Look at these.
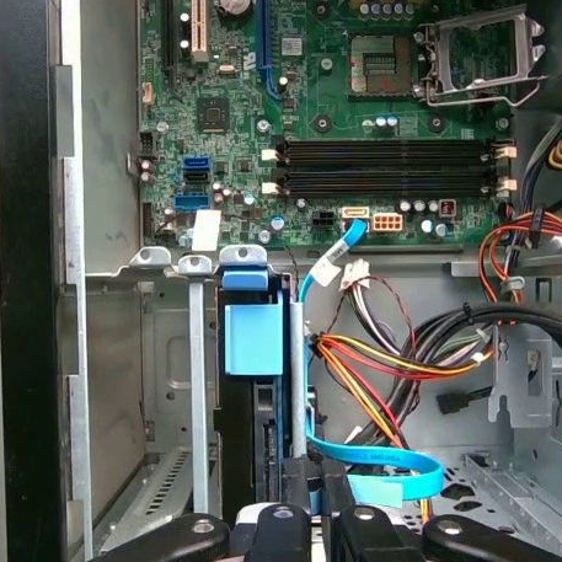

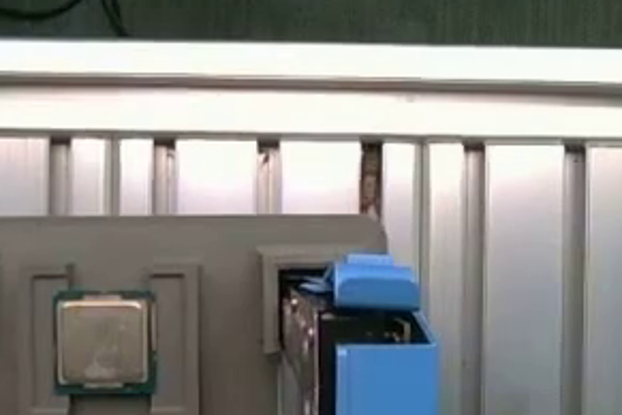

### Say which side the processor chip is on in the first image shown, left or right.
right

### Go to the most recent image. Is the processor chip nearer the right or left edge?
left

